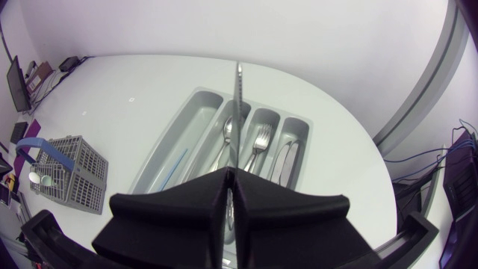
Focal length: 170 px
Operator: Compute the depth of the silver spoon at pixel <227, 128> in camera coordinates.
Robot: 0.372 metres
